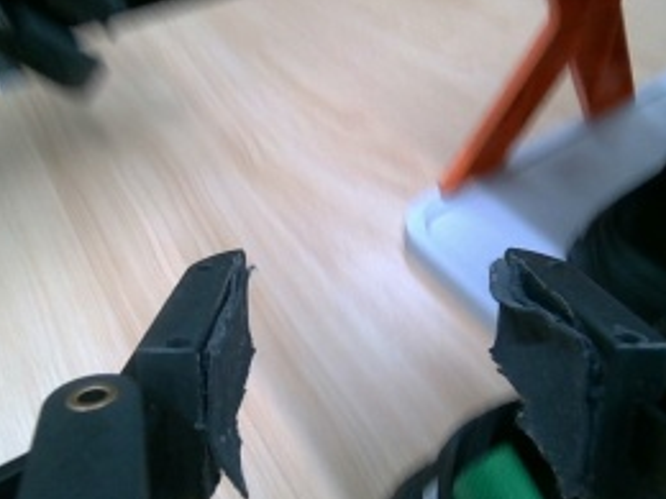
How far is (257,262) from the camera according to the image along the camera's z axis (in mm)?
266

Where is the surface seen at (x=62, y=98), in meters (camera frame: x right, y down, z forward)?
(-0.181, -0.101, 0.369)

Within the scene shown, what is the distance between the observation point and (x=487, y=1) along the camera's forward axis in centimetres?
44.2

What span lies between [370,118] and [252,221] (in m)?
0.108

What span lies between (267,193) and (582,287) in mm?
228

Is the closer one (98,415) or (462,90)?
(98,415)

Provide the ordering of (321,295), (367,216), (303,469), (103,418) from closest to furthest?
1. (103,418)
2. (303,469)
3. (321,295)
4. (367,216)

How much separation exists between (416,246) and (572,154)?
4.27 inches

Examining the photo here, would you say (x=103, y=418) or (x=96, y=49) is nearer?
(x=103, y=418)

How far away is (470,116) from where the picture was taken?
33.9cm

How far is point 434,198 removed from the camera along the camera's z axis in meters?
0.276

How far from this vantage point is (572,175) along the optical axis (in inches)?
11.27

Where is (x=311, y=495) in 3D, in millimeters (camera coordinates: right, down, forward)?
(-8, 86, 193)

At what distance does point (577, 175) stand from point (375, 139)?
112 millimetres

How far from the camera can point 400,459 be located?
20.1 centimetres

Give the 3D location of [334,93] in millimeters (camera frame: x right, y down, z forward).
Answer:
(1, -101, 361)

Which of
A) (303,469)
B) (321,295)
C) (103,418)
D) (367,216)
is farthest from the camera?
(367,216)

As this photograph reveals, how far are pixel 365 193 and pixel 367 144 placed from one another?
42 millimetres

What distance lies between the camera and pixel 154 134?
0.338 meters

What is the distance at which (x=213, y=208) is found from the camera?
0.958 ft

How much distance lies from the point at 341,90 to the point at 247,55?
0.277ft

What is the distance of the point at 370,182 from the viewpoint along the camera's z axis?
301mm
